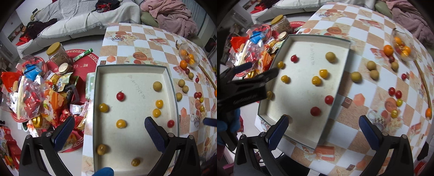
Input: distance camera the checked table at (366, 27)
[centimeters] Tell me briefly.
Output: The depth at the checked table at (366, 27) is 21.2cm.
Input: 10cm — is point (328, 97) closer than that to the camera?
Output: No
Input: Taking depth into account, what's the distance between point (306, 36) and the checked table at (366, 27), in centimeters? Use a full sentence.
Output: The actual distance between point (306, 36) and the checked table at (366, 27) is close to 22.7cm.
Input: what depth is point (335, 67) at
[centimeters] Tell me briefly.
Output: Along the camera's viewing axis, point (335, 67) is 21.0cm out.
